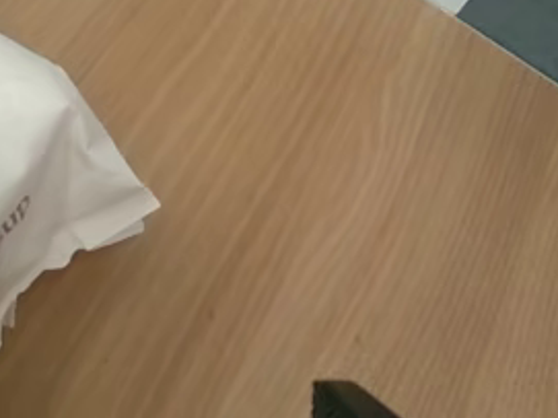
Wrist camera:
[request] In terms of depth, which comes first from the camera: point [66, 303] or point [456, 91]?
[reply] That would be point [66, 303].
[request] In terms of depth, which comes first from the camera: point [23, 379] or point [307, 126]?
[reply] That would be point [23, 379].
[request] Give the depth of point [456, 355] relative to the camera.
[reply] 12.2in.
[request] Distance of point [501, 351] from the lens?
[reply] The depth is 12.6in.
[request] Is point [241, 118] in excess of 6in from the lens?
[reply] yep
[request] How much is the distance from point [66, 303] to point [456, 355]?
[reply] 5.8in or so.
